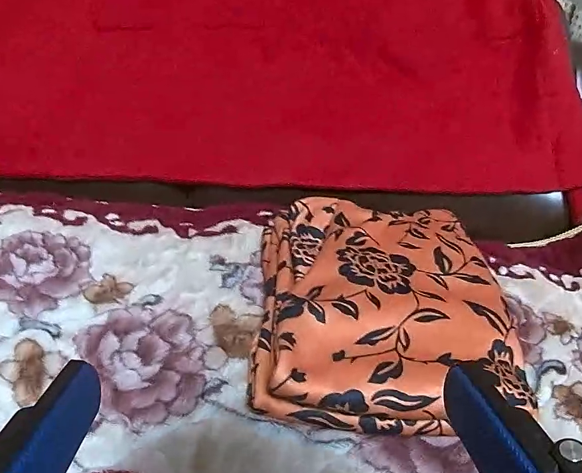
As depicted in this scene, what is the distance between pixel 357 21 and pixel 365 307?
49.6 centimetres

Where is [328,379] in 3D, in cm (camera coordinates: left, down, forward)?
(-2.6, 9.8, 26.7)

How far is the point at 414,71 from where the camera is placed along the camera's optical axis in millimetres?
601

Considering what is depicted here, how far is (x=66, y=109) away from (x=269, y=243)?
0.430 m

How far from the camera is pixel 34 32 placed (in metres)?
0.563

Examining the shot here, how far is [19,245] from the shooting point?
0.429m

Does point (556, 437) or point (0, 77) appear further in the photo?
point (0, 77)

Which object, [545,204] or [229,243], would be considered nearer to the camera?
[229,243]

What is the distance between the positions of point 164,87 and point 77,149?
0.565 ft

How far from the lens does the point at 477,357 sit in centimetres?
30.3

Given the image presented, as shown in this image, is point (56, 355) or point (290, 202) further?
point (290, 202)

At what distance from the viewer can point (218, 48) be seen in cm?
59.1

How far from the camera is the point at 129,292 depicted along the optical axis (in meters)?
0.408

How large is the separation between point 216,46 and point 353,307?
47.9 centimetres

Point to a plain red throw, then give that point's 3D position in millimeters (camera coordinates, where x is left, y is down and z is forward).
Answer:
[258, 50], at (48, -295, 595)

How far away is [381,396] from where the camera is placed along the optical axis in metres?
0.265

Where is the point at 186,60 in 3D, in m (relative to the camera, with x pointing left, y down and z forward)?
(0.163, -0.282, 0.588)

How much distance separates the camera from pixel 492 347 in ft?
1.027

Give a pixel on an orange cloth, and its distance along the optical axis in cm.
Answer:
(387, 314), 32.5 cm

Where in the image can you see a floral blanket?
(18, 314)
